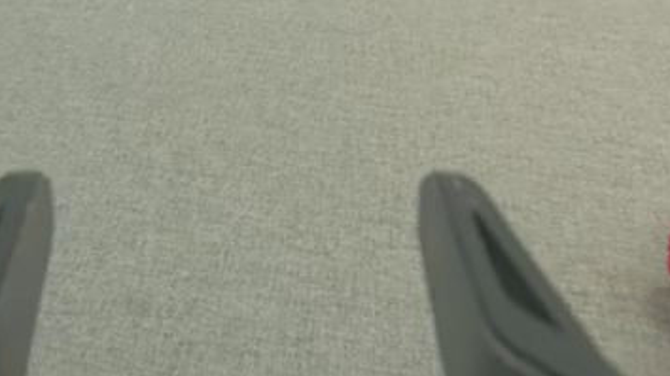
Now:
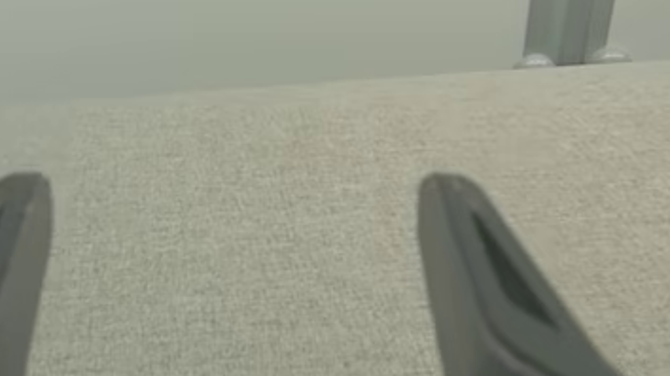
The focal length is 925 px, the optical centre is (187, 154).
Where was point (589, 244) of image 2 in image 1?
out of view
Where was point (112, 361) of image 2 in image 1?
[402, 103]
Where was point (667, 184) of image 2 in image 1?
out of view
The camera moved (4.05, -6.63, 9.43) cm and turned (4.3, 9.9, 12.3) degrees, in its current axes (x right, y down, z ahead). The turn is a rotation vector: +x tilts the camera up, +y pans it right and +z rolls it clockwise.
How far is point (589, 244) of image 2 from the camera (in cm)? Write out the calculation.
Same point in image 1: out of view, so can't triangulate
Estimated depth ≈ 31.5 cm
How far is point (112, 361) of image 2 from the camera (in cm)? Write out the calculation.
Same point in image 1: (402, 103)
Lens distortion: small
Corrected for the turn = (402, 103) rotated by (-4.3, -9.9, -12.3) degrees = (231, 146)
Shift in y = 146 − 361 = -215 px
Pixels from centre = 146 − 154 = -8 px
Depth = (focal length × move down − pixels from centre × move ahead) / shift = (925 × (-6.63) − (-8) × 9.43) / (-215) = (-6132.75 − (-75.44)) / (-215) = -6057.31 / (-215) = 28.2 cm
